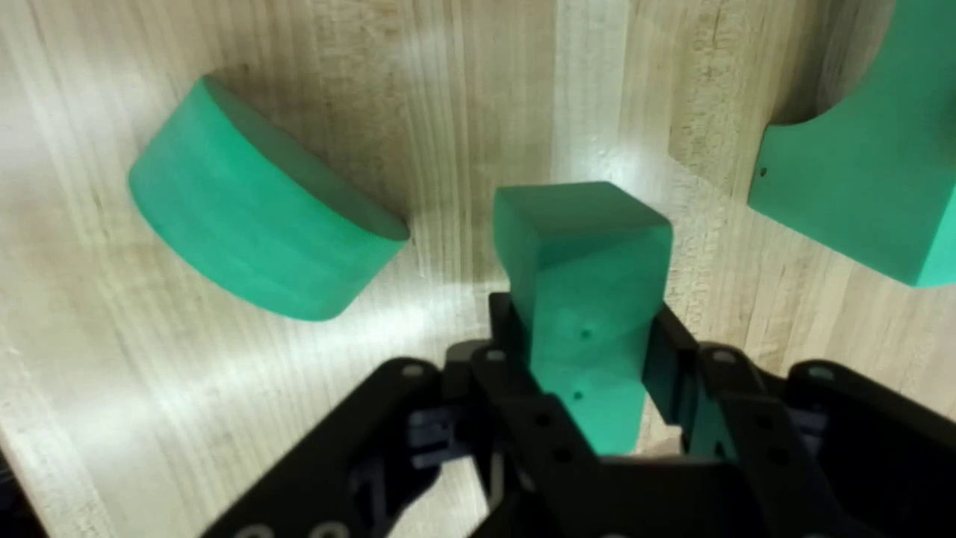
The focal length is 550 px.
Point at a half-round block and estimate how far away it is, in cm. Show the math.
Location: (261, 205)
Endpoints: (156, 136), (359, 292)
Size in the image = sqrt((359 - 156)**2 + (292 - 136)**2) = 256 px
Physical size ~ 7.2 cm
Distance = focal length * physical size / size in the image = 550 * 7.2 / 256 = 15.5 cm
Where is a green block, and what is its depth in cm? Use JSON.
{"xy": [590, 310], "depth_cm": 14.7}
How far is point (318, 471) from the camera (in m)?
0.088
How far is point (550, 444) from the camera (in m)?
0.089
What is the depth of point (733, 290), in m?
0.255
